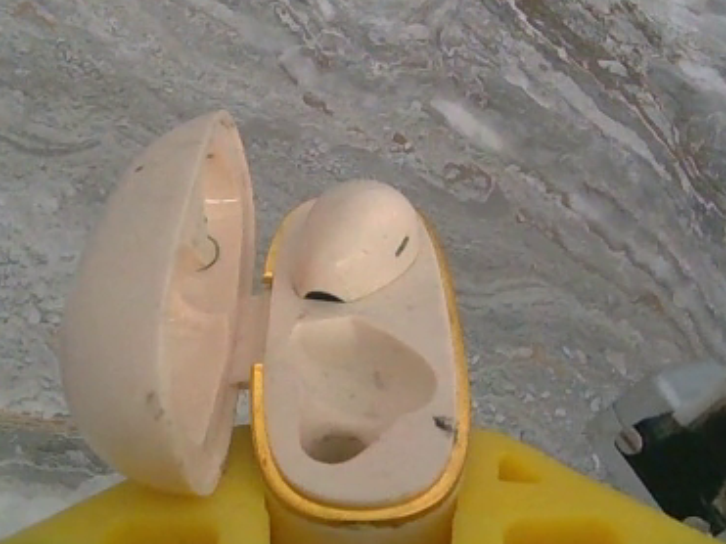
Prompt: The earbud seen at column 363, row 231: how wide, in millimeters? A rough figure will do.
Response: Around 14 mm.

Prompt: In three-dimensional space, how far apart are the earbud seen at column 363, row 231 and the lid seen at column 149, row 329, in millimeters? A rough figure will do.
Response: Around 27 mm.

